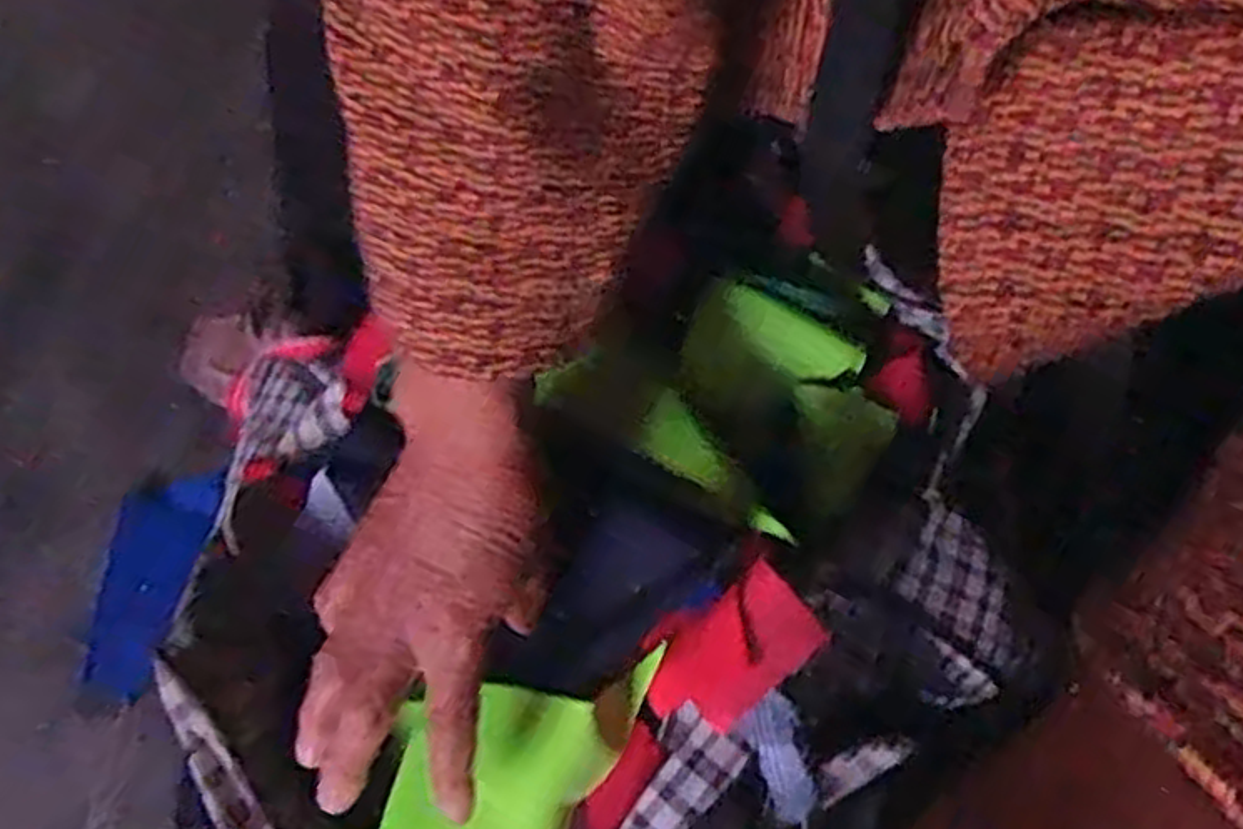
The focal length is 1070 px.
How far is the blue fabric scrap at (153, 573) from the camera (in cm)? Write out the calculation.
Endpoints: (197, 475), (105, 702)
Physical span ≈ 16.7 cm
Apparent span = √((197 - 105)² + (702 - 475)²) = 245 px
Distance = focal length × physical span / apparent span = 1070 × 16.7 / 245 = 72.9 cm
